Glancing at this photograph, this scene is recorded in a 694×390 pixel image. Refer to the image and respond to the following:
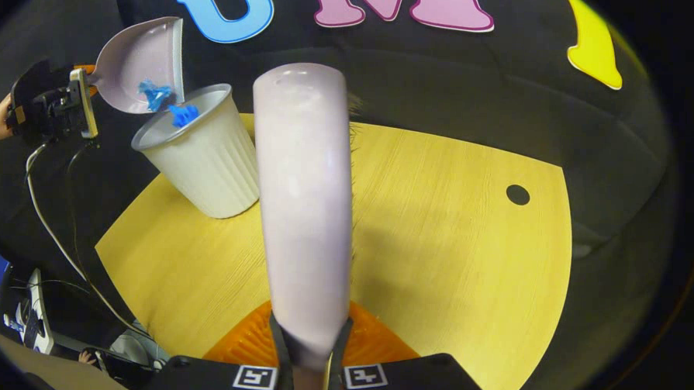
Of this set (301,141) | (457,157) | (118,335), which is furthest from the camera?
(118,335)

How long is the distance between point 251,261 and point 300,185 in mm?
369

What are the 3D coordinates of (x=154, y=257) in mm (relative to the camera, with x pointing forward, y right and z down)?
(421, -426, 164)

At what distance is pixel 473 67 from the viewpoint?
368mm

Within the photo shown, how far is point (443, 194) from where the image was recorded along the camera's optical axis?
1.462 feet

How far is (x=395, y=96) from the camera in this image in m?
0.509

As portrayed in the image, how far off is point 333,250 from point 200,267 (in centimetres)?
43.0

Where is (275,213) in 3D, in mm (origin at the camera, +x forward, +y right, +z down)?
(90, -26, 8)

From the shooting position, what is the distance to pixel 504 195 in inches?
16.57

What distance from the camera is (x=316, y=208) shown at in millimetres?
89

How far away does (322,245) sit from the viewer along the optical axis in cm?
9.1

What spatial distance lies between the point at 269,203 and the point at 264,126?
1.32 inches

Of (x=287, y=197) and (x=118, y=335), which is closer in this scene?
(x=287, y=197)

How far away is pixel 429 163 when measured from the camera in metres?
0.499

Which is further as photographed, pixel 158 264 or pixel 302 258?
pixel 158 264

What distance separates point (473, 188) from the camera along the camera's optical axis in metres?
0.443

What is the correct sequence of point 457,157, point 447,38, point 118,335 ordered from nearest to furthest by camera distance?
point 447,38 → point 457,157 → point 118,335

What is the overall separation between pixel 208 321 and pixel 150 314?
6.53 inches

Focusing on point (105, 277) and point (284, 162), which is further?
point (105, 277)

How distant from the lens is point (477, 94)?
414 mm

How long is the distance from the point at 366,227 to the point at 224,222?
11.39 inches

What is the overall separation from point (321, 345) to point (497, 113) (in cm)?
53.4

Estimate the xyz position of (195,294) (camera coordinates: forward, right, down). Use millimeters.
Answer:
(360, -270, 210)
